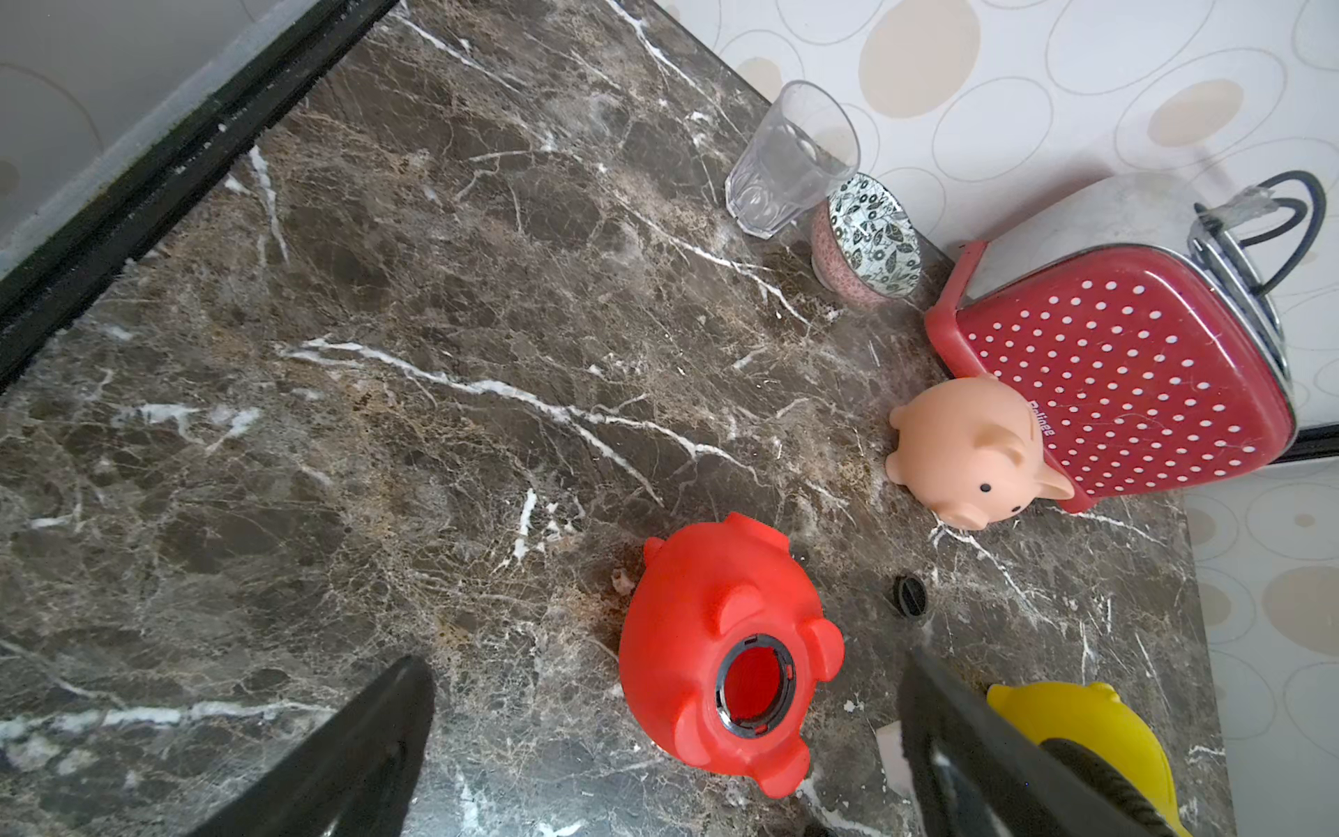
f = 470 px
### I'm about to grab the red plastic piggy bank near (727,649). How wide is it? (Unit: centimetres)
10.7 cm

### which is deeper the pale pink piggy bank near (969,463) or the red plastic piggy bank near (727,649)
The pale pink piggy bank

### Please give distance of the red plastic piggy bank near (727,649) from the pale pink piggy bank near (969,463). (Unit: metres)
0.261 m

